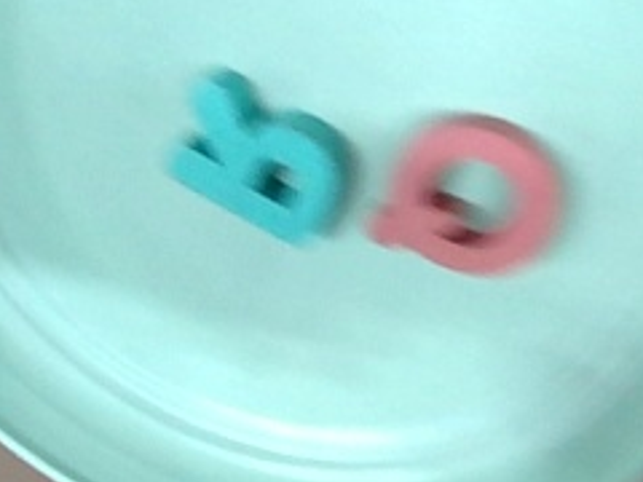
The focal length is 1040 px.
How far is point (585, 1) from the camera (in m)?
0.182
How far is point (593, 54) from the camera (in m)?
0.187
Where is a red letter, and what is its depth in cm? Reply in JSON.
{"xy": [475, 194], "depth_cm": 20.5}
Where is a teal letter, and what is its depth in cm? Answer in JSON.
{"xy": [261, 159], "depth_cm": 20.7}
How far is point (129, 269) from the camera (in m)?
0.238
